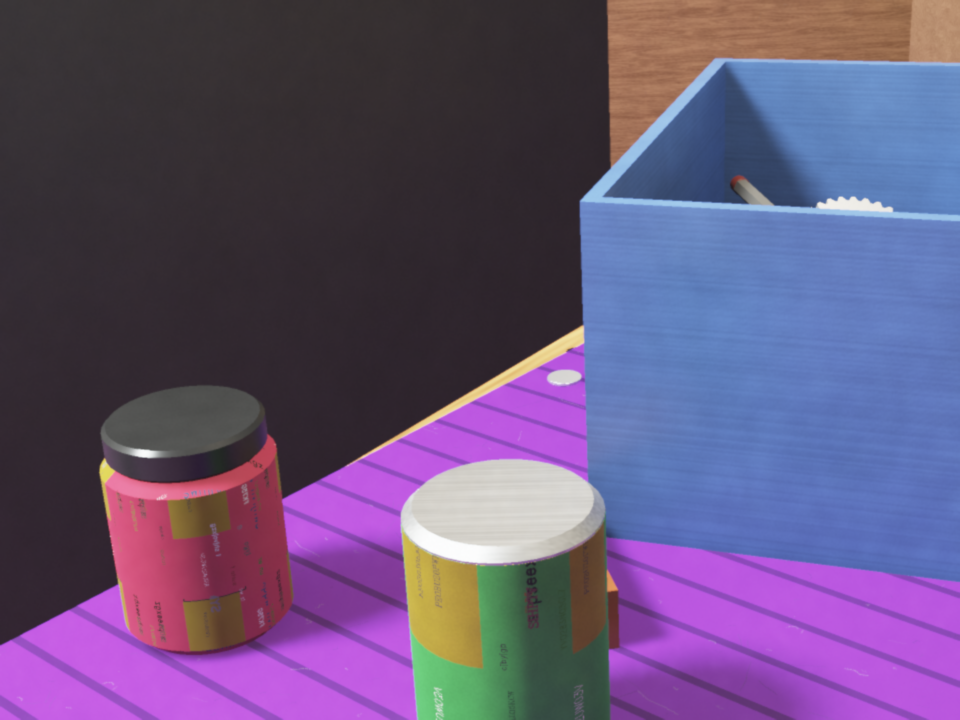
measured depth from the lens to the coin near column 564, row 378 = 911 mm
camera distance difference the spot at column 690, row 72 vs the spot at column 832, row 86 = 2727 mm
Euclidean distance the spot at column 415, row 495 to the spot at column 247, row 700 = 140 mm
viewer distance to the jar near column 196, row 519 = 630 mm
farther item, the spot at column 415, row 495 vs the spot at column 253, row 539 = the spot at column 253, row 539
